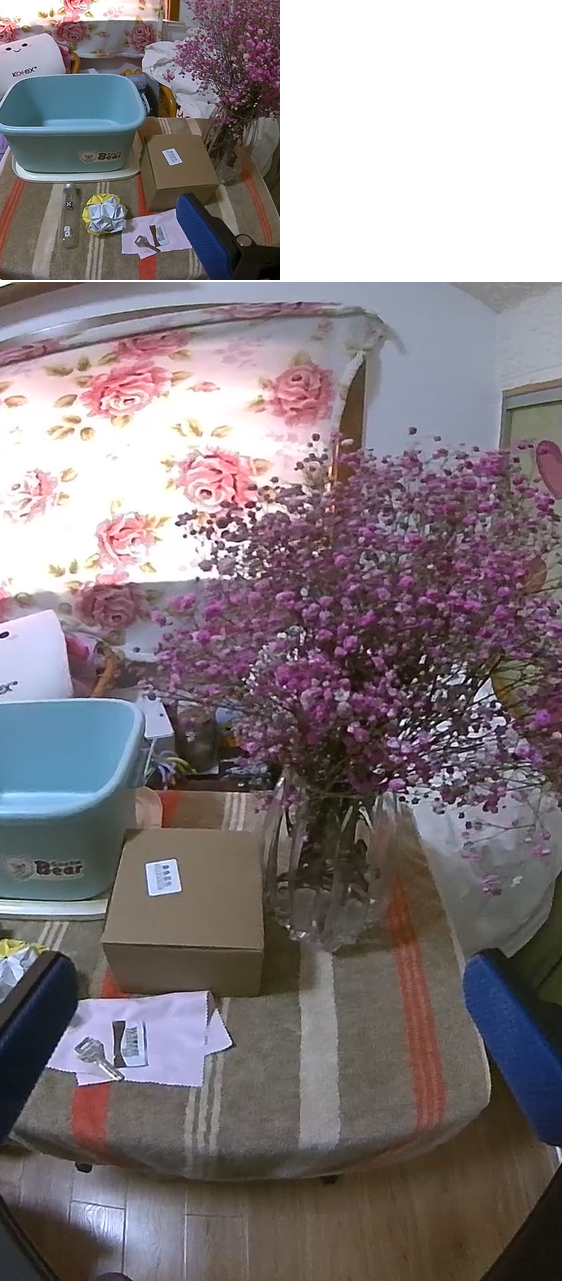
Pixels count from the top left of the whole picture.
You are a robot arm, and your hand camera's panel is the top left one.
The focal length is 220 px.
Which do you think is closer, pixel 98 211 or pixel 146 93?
pixel 98 211

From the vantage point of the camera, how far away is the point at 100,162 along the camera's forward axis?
0.477 meters

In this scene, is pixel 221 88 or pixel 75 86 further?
pixel 75 86

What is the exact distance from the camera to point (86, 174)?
0.495 meters

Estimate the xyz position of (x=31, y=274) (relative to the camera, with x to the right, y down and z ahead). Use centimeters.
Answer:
(-18.4, 25.8, 30.8)

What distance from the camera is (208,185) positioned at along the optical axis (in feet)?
1.349

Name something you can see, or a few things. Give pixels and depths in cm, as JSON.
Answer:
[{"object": "brown cardboard box", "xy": [178, 170], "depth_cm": 42.2}, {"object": "key", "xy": [142, 240], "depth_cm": 39.3}, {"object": "empty teal tub", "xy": [69, 132], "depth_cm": 38.5}, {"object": "small table", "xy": [99, 268], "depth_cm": 34.1}]

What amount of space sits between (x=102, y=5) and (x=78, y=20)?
0.158 metres

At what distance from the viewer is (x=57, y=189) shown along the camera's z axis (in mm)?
458

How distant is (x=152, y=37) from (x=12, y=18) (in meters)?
0.804

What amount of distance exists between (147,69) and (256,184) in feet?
2.245

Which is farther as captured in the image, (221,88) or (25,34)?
(25,34)

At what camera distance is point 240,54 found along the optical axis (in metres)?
0.310

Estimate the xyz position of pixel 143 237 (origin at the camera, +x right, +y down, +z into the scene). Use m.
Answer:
(0.015, 0.192, 0.399)

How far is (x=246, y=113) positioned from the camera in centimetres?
39.3

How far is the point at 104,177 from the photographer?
498mm

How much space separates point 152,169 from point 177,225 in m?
0.135

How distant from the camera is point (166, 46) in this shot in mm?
1040
